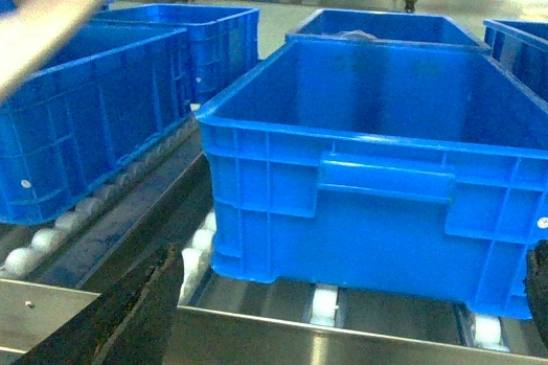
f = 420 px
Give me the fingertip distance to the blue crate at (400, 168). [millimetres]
The blue crate at (400, 168) is 221 mm away.

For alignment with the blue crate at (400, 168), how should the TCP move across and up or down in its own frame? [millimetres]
Move 54 mm right and 88 mm down.

